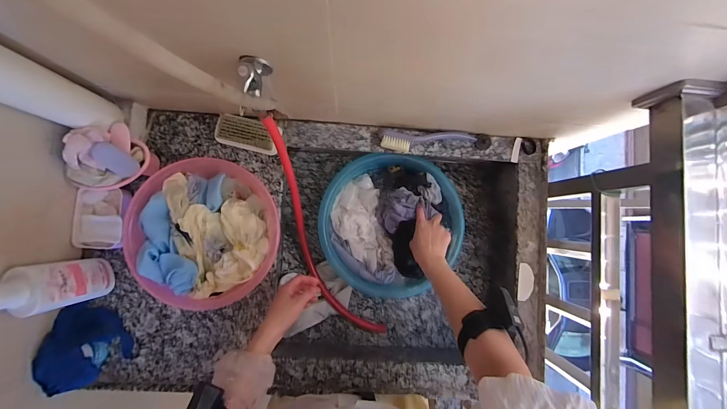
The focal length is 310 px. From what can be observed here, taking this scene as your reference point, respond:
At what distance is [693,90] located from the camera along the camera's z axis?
0.43m

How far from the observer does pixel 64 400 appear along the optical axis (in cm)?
59.4

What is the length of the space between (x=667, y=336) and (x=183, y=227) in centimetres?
79.2

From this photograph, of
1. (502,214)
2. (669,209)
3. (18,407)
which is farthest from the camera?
(502,214)

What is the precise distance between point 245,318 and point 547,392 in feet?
1.84

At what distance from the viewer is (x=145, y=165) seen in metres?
0.61

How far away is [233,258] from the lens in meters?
0.57

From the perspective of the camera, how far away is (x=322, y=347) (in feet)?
2.72

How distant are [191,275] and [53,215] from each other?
294 mm

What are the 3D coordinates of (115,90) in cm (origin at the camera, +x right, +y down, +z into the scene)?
(-45.7, -21.1, 56.3)

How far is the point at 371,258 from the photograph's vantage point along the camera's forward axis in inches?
29.85

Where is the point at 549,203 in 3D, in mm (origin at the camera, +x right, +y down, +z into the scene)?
(433, -3, 712)

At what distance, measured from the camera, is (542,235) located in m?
0.71

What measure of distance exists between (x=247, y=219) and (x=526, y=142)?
0.65 metres

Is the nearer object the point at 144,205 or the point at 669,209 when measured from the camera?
the point at 669,209

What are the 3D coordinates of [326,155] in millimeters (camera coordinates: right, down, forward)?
(-105, -139, 868)

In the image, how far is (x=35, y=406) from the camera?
551 mm

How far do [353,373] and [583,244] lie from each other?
549 mm

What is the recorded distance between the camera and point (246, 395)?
1.482ft

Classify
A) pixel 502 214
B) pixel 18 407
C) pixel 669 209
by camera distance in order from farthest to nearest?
pixel 502 214 → pixel 18 407 → pixel 669 209

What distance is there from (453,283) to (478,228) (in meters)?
0.34

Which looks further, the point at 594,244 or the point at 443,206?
the point at 443,206
